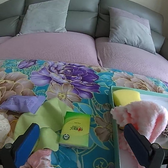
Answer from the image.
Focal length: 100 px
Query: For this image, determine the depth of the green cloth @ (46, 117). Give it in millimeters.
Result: 183 mm
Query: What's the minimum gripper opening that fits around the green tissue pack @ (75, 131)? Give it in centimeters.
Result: 4.6 cm
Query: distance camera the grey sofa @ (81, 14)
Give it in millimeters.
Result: 685 mm
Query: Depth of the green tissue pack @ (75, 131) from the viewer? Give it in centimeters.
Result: 16.1 cm
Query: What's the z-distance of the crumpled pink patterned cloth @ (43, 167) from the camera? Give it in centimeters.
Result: 10.8 cm
